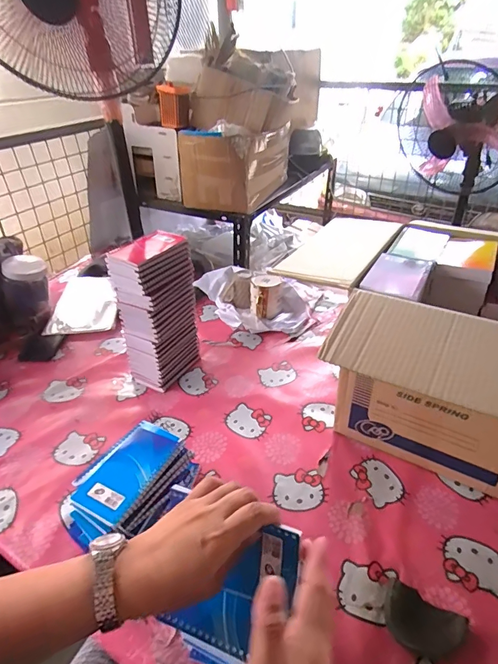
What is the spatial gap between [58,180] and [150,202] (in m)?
0.276

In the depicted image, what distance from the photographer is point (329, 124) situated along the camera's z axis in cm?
178.4

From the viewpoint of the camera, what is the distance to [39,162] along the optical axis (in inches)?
44.79

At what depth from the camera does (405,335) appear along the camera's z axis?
502mm

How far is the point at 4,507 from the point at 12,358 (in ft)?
1.315

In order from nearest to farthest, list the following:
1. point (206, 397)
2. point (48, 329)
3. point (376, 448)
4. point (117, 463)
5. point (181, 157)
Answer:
point (117, 463)
point (376, 448)
point (206, 397)
point (48, 329)
point (181, 157)

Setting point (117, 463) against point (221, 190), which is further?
point (221, 190)

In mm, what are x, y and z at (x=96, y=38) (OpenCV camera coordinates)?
(-332, -640, 882)

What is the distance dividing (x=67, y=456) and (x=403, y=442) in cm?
57.2

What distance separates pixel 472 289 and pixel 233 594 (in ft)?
1.822

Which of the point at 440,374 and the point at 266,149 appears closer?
the point at 440,374

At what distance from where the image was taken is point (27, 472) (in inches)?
26.67

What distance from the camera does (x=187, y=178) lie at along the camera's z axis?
49.34 inches

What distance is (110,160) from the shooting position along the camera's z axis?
1309 mm

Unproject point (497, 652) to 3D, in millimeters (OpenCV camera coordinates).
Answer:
(284, 367, 463)

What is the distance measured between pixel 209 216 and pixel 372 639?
1.080 meters

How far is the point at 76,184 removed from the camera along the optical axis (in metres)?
1.271

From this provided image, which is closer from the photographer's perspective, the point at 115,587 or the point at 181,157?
the point at 115,587

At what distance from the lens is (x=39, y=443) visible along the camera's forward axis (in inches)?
28.43

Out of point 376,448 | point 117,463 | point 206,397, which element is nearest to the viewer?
point 117,463

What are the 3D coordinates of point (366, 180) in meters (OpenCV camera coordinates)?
(0.574, -0.740, 1.972)

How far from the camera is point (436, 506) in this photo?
61.7cm

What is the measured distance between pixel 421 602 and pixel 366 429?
255 millimetres
